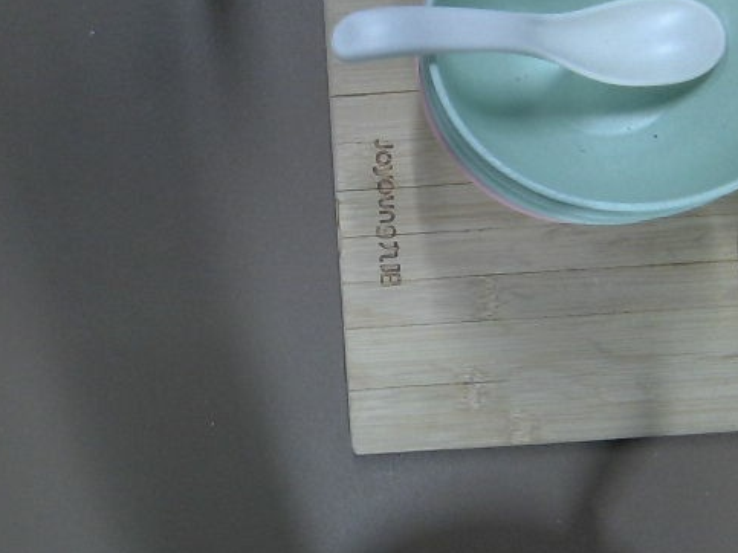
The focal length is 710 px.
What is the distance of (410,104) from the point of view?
1.115 ft

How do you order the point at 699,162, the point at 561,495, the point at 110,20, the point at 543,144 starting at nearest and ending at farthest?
the point at 699,162
the point at 543,144
the point at 110,20
the point at 561,495

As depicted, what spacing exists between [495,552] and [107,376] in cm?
22.2

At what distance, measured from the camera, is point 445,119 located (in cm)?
25.6

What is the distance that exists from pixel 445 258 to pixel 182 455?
6.66 inches

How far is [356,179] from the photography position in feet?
1.122

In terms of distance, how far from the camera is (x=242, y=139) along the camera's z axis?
35.0 centimetres

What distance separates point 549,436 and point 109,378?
225 millimetres

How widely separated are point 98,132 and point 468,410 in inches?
9.09

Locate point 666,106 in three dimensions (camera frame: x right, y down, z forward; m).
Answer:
(0.116, -0.066, 0.282)

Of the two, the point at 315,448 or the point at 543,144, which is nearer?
the point at 543,144

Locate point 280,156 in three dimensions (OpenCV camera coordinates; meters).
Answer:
(-0.044, -0.060, 0.351)

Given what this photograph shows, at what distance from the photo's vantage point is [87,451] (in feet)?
1.183

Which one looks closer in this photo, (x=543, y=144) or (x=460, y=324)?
(x=543, y=144)

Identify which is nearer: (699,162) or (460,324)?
(699,162)

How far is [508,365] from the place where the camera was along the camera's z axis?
35.4 centimetres

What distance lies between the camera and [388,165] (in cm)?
34.2

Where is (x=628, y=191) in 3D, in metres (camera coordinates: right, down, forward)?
(0.093, -0.030, 0.259)

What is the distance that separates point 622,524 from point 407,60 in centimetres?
26.2

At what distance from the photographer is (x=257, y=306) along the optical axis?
14.07 inches

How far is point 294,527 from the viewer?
369 mm

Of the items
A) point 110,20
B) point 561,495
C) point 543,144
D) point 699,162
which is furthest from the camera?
point 561,495

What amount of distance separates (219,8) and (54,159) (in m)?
0.112
